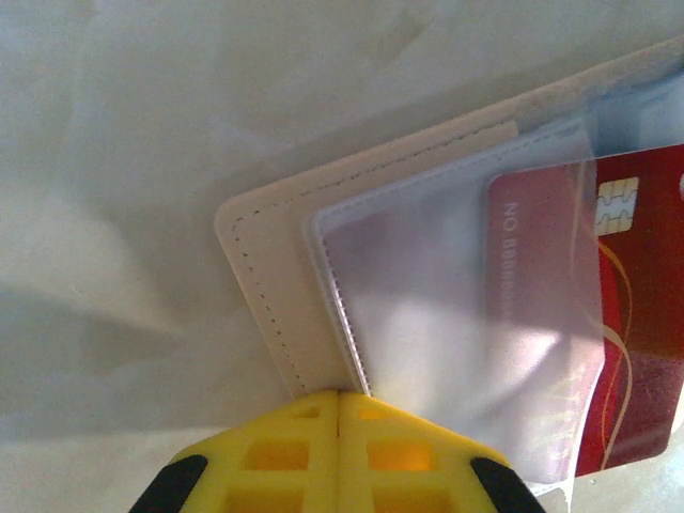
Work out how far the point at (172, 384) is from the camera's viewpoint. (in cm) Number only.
8.4
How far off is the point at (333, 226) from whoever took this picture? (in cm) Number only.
7.8
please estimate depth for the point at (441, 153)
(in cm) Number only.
7.9
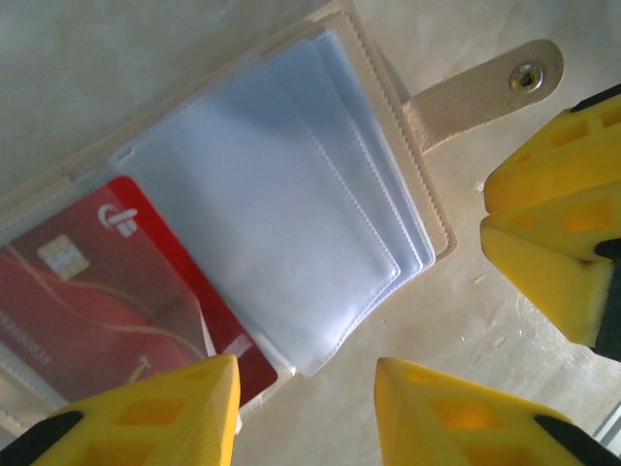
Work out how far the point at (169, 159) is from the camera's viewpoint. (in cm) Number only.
10.8
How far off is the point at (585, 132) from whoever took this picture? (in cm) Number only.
11.4
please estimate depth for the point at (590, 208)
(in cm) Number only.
9.2
